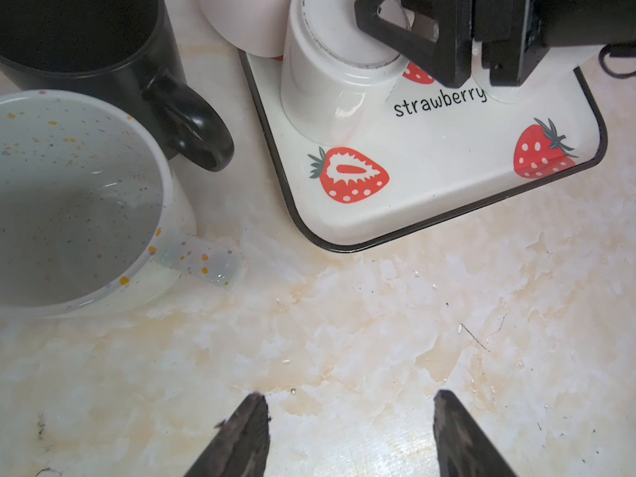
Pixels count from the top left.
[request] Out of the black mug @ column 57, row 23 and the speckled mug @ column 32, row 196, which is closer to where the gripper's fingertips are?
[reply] the speckled mug
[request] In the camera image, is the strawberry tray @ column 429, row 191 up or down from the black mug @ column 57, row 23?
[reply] down
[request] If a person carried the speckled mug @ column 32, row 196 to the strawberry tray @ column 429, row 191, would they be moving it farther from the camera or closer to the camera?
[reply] farther
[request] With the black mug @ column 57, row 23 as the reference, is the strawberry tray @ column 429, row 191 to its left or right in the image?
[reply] right
